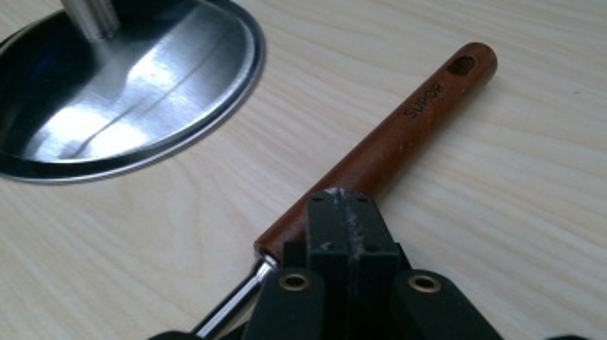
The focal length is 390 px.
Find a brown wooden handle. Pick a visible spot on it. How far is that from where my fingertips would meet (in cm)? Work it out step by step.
Where the fingertips would meet: pixel (328, 213), depth: about 11.2 cm
Brown wooden handle: pixel (368, 170), depth: about 11.2 cm
Ahead = object depth - fingertip depth = 11.2 - 11.2 = 0.0 cm
Right of the fingertips: about 1.2 cm
Down from the fingertips: about -1.2 cm
Distance = sqrt(ahead^2 + right^2 + down^2) = sqrt(0.0^2 + 1.2^2 + (-1.2)^2) = 1.7 cm
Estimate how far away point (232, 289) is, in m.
0.118
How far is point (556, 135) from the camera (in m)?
0.146
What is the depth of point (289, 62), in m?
0.183
